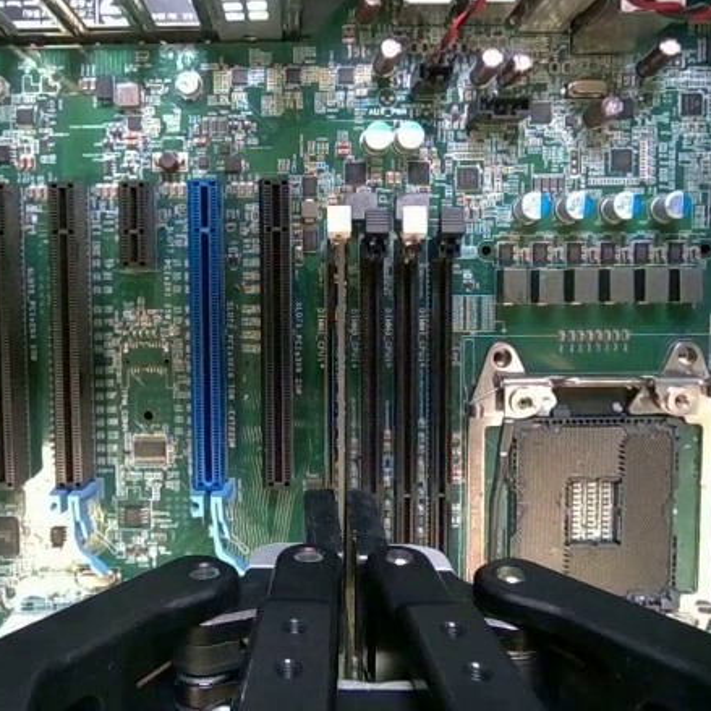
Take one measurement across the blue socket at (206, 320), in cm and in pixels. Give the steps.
True size ≈ 9.0 cm
Endpoints: (204, 179), (209, 493)
Size in pixels = √((209 − 204)² + (493 − 179)²) = 314 px
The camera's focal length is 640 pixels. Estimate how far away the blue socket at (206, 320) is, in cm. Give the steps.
Depth = focal length × true size / size in pixels = 640 × 9.0 / 314 = 18.3 cm
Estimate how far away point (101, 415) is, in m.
0.193
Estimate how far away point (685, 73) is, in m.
0.187
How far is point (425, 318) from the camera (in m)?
0.190
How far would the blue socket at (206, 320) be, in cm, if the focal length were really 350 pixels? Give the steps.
Depth = focal length × true size / size in pixels = 350 × 9.0 / 314 = 10.0 cm
